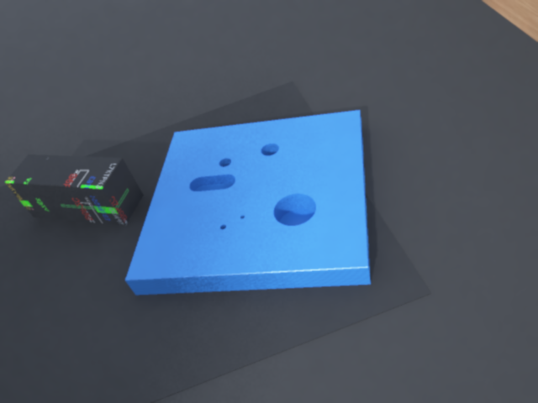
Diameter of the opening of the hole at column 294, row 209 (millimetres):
38
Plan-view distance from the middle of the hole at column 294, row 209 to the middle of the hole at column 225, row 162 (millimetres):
103
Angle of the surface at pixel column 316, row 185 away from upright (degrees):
90
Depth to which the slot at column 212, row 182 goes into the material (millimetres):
12
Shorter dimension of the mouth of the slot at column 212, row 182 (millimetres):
20
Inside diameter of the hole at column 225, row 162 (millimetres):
13
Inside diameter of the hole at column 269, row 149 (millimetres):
19
